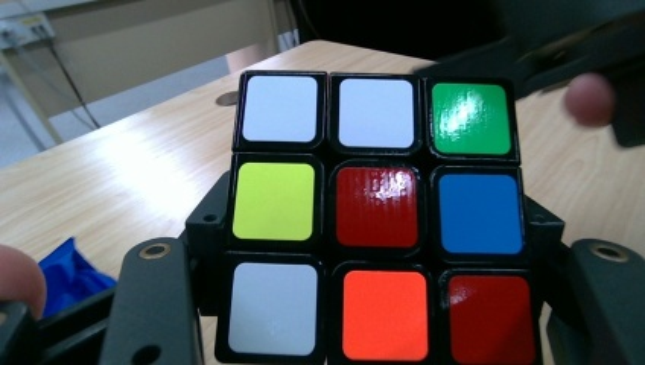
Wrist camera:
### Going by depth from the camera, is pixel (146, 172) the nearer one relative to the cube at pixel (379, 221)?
Nope

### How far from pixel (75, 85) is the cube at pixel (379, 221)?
162.6 centimetres

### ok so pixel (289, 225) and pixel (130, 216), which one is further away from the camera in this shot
Pixel (130, 216)

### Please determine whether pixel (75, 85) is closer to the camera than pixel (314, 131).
Nope

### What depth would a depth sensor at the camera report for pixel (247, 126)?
7.8 centimetres

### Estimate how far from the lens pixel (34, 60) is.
119.1 centimetres

